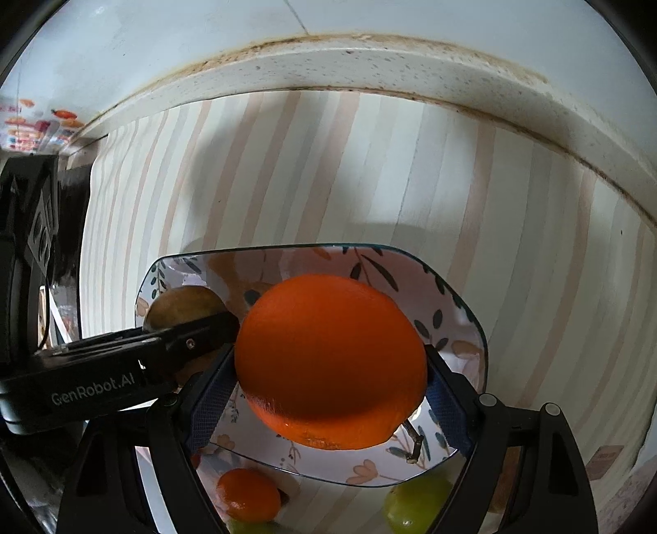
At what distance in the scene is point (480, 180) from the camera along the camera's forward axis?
12.3cm

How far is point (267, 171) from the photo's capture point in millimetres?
166

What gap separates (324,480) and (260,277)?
0.147 meters

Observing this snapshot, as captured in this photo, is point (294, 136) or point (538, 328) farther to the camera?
point (294, 136)

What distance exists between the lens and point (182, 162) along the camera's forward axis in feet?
0.639

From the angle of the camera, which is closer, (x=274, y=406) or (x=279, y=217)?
(x=274, y=406)

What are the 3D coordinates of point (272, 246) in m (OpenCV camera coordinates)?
(-0.030, -0.018, 0.136)

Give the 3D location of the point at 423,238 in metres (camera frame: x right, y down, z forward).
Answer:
(0.056, -0.024, 0.137)

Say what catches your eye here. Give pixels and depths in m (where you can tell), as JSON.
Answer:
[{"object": "green fruit", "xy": [415, 505]}, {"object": "apple", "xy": [181, 308], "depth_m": 0.126}, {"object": "plate", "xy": [464, 329], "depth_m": 0.109}, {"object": "big orange", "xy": [329, 366], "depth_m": 0.085}]

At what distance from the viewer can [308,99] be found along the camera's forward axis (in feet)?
0.499

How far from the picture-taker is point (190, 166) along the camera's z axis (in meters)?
0.191

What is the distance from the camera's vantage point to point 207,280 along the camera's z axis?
170 millimetres

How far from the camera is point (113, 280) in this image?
0.821 ft

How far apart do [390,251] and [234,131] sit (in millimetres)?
162

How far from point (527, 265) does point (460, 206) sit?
0.181 feet

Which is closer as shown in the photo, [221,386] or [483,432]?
[483,432]

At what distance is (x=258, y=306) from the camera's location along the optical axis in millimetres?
102
